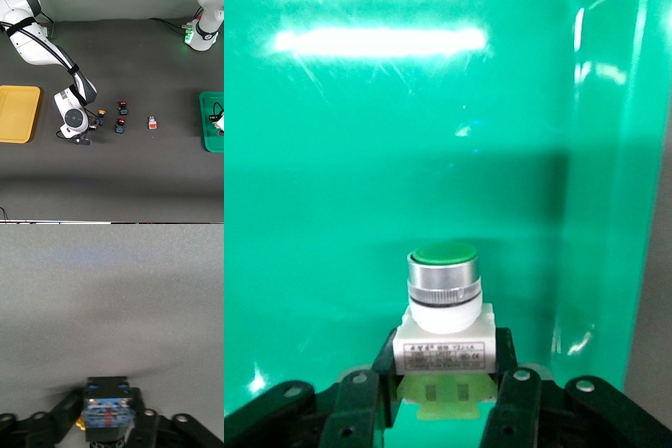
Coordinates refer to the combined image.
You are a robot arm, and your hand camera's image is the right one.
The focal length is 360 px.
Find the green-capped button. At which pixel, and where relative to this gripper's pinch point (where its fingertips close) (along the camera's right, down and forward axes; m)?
(444, 298), offset (-0.003, -0.037, -0.033)

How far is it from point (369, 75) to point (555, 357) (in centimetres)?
15.0

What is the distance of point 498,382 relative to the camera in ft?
0.419

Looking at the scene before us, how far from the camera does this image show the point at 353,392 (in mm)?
112

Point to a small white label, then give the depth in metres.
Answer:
(443,350), 0.132 metres

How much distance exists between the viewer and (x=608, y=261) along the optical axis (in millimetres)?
127

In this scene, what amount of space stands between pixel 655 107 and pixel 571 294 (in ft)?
0.264

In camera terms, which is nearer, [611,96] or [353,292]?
[611,96]

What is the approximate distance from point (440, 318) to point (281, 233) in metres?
0.087

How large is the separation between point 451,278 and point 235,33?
0.125 m

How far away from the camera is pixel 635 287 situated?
0.128 meters

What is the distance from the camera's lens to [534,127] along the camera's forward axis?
142mm

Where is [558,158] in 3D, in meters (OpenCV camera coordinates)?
(0.045, -0.027, 0.144)

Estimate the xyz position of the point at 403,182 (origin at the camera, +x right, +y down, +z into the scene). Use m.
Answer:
(-0.019, -0.018, 0.155)

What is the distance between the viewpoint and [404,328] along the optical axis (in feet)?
0.460

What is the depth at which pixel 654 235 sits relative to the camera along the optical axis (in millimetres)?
152

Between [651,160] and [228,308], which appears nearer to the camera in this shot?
[651,160]

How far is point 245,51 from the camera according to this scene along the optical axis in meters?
0.146

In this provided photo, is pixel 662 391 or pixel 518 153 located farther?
pixel 662 391
